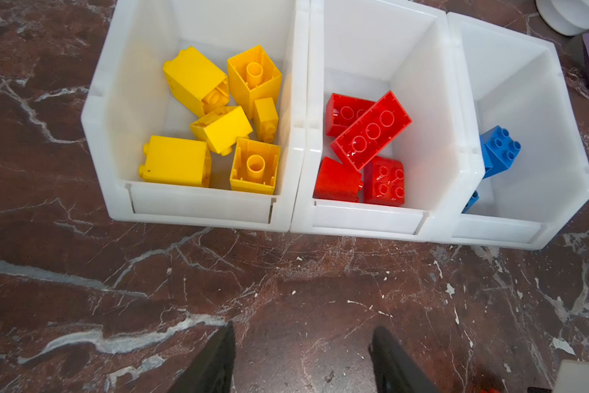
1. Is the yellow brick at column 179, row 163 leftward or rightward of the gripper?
left
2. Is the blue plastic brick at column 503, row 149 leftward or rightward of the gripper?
right
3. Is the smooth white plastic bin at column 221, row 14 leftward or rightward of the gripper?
left
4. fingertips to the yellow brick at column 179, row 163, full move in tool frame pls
0.087 meters to the left; 0.028 meters up; 0.107 meters forward
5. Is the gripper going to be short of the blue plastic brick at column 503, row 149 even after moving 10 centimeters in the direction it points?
yes
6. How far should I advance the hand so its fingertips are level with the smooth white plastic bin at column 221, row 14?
~0.195 meters
